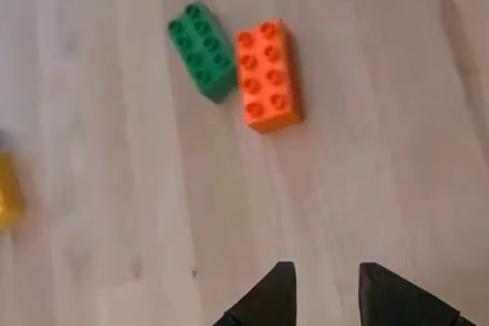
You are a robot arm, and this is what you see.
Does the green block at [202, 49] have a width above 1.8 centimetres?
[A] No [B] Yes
B

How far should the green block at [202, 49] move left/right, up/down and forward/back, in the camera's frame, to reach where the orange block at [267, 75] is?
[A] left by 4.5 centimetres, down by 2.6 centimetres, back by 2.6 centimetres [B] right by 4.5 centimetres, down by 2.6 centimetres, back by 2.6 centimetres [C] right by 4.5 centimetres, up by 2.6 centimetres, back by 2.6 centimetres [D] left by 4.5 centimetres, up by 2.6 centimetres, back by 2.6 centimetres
B

